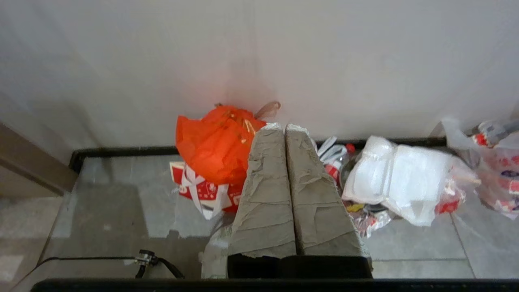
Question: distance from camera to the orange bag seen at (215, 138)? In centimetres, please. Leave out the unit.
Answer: 59.6

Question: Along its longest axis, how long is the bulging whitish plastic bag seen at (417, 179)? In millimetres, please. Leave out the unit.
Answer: 316

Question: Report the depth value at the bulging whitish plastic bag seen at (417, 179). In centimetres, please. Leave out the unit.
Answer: 69.4

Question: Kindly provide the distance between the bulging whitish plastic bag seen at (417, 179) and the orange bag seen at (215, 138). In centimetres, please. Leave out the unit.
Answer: 53.9

